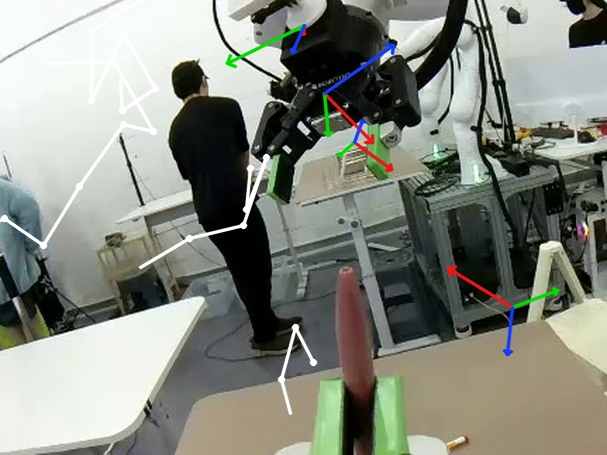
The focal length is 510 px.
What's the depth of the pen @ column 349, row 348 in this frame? Around 0.14 m.
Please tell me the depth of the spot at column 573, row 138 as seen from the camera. Around 2.21 m.
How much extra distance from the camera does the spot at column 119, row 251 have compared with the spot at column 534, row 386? Around 3.22 m.
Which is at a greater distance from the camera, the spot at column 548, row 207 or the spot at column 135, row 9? The spot at column 135, row 9.
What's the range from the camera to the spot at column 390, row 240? Around 4.01 m.
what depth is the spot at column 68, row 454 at Around 2.31 m.
